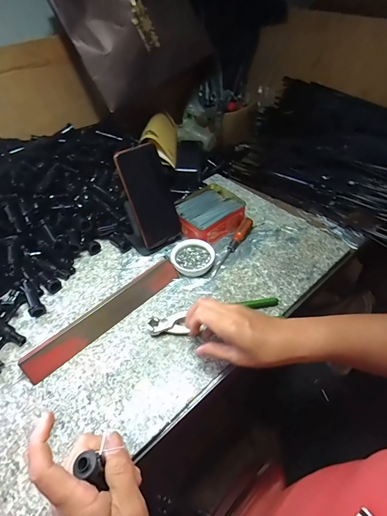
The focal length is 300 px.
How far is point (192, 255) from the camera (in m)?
0.514
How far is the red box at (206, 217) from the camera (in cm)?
59.1
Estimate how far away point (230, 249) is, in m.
0.534
